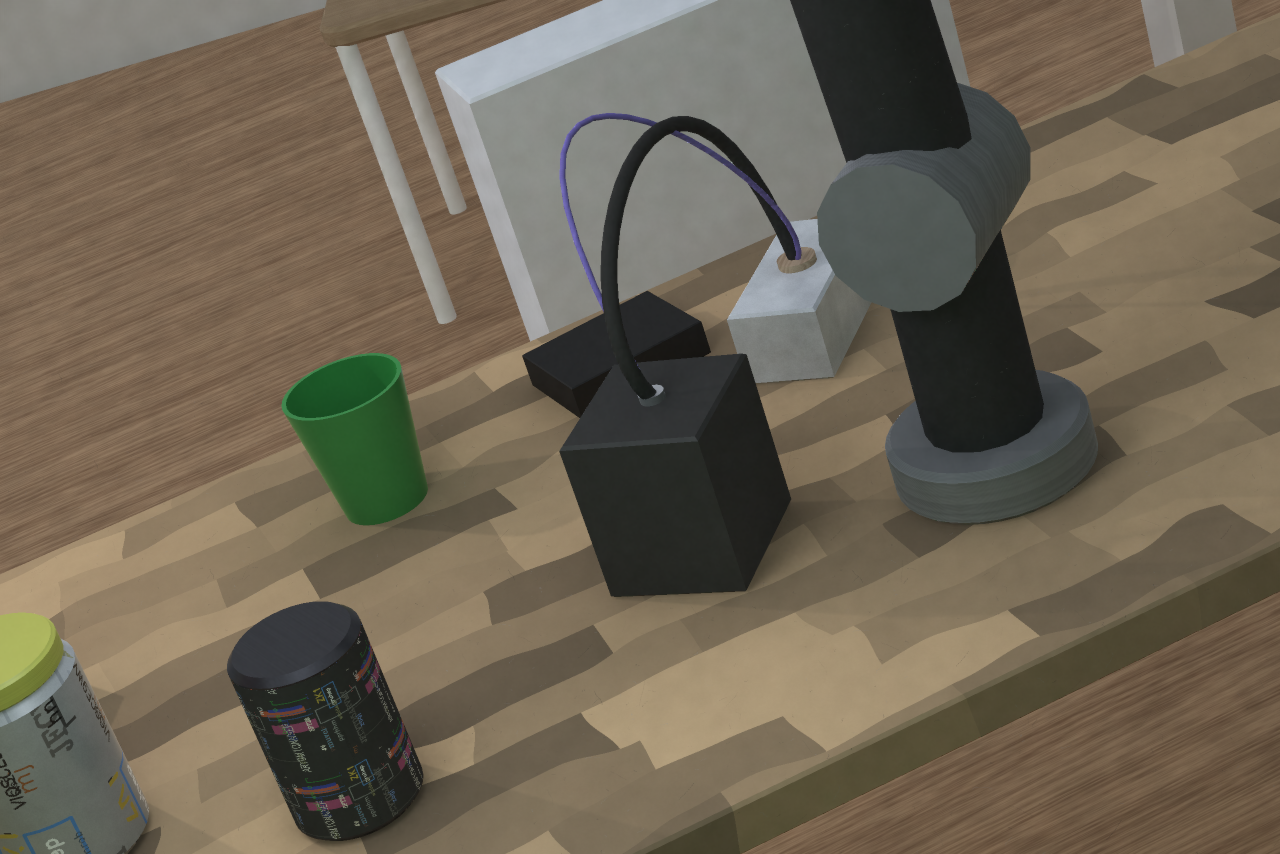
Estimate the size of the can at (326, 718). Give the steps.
Actual span ≈ 12.7 cm
Opposite edges: (278, 611), (376, 830)
Apparent span = sqrt((376 - 278)^2 + (830 - 611)^2) = 240 px
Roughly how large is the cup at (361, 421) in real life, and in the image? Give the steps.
Actual span ≈ 11.1 cm
Opposite edges: (327, 364), (413, 507)
Apparent span = sqrt((413 - 327)^2 + (507 - 364)^2) = 167 px
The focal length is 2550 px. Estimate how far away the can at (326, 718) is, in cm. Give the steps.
Distance = focal length * actual span / apparent span = 2550 * 12.7 / 240 = 134.9 cm
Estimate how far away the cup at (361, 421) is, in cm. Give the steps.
Distance = focal length * actual span / apparent span = 2550 * 11.1 / 167 = 169.5 cm
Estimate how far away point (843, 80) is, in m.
1.34
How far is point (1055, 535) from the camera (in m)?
1.41
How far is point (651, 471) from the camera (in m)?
1.42
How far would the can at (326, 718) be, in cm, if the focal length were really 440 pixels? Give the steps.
Distance = focal length * actual span / apparent span = 440 * 12.7 / 240 = 23.3 cm
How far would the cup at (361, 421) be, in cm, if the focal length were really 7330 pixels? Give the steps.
Distance = focal length * actual span / apparent span = 7330 * 11.1 / 167 = 487.2 cm
